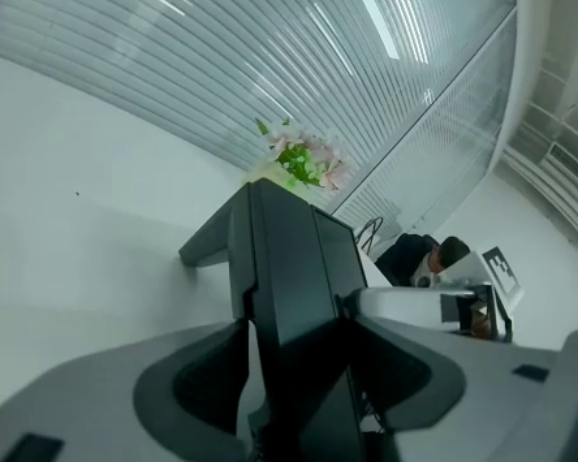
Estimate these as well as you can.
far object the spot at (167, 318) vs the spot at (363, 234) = spot at (363, 234)
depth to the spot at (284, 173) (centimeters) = 33.4
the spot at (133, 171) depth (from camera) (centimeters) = 19.8
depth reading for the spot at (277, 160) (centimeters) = 32.6
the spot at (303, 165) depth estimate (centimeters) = 30.2
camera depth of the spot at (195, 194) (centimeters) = 26.0
